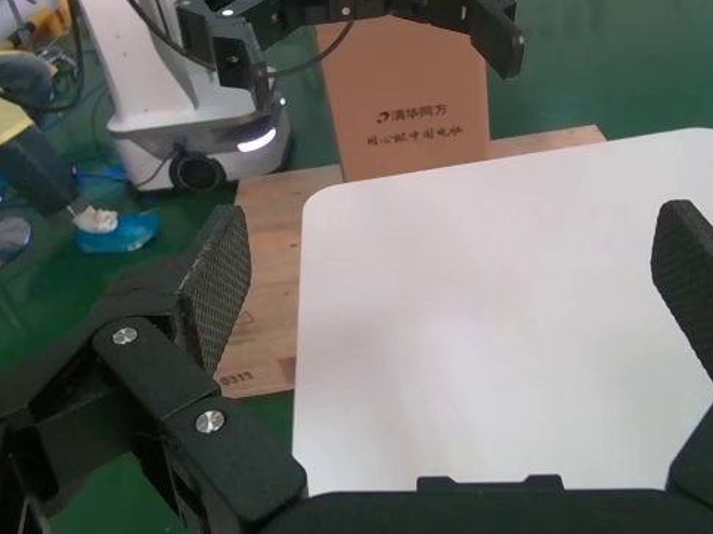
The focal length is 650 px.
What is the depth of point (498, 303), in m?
0.569
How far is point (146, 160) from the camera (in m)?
1.797
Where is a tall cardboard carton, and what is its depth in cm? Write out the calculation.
Pixel: (403, 92)
Opposite edges: (329, 105), (486, 81)
Span in pixels = √((486 − 329)² + (105 − 81)²) = 159 px
Real span ≈ 32.1 cm
Depth = focal length × real span ÷ span in pixels = 650 × 32.1 ÷ 159 = 131.2 cm
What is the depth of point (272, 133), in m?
1.813
